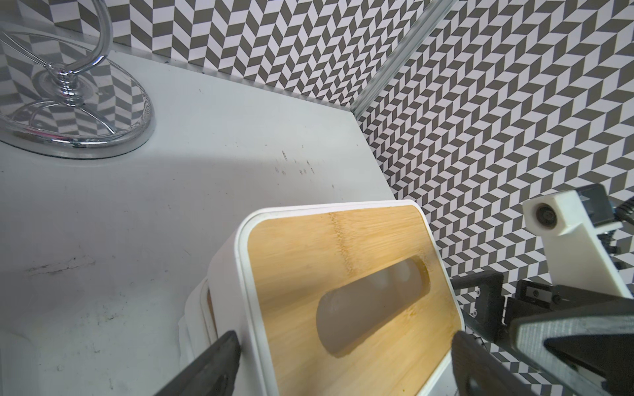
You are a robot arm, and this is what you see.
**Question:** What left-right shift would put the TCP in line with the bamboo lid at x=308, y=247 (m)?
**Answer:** left by 0.012m

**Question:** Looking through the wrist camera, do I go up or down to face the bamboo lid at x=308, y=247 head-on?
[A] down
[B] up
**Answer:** B

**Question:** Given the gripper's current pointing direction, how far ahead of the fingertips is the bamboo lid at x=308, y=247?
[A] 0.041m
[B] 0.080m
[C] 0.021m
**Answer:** A

